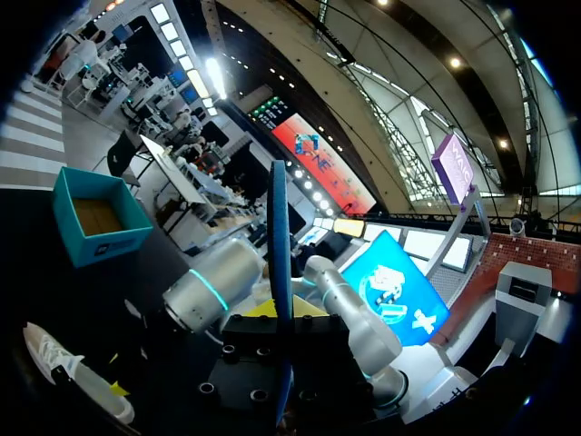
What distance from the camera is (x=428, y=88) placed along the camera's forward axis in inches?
112.18

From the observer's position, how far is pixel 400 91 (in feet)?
12.11

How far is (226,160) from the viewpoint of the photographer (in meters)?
5.83

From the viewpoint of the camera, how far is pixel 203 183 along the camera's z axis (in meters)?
2.93

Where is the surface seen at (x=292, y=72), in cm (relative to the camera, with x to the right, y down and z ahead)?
(12.8, -481.9, 478.2)

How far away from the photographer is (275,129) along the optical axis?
5.99 metres

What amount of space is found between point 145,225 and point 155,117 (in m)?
4.86

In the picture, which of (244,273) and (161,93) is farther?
(161,93)

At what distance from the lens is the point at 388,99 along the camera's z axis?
4.24m

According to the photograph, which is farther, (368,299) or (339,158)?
(339,158)

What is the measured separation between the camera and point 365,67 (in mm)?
4010

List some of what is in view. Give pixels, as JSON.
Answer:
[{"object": "insole", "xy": [282, 272]}]

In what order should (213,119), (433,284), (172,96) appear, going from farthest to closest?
(213,119), (172,96), (433,284)

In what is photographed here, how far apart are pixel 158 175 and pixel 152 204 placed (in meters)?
0.61

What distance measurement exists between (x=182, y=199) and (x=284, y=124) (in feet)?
16.79

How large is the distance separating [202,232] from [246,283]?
2.25 metres

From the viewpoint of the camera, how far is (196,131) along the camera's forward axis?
5371mm

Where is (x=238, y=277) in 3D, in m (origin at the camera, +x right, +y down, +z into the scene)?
(-0.084, 0.092, 0.305)
